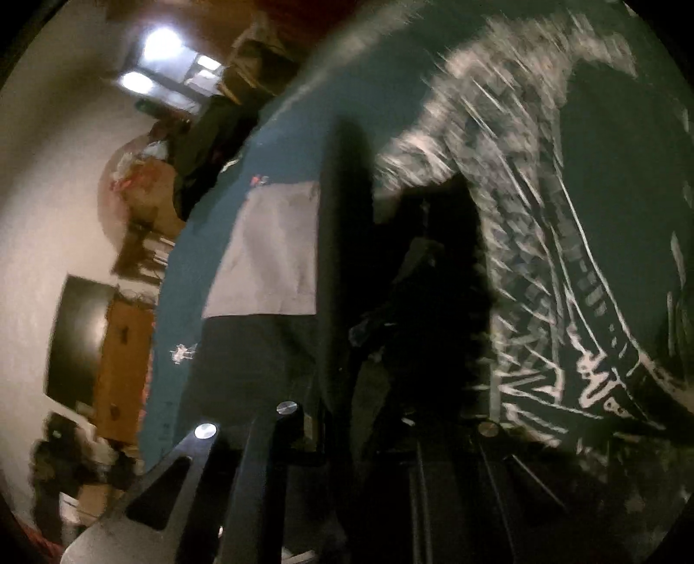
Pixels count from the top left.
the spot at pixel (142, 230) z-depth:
62.2 in
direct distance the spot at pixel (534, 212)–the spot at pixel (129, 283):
88.8 in
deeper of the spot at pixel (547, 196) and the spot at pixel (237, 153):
The spot at pixel (237, 153)
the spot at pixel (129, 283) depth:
61.7 in
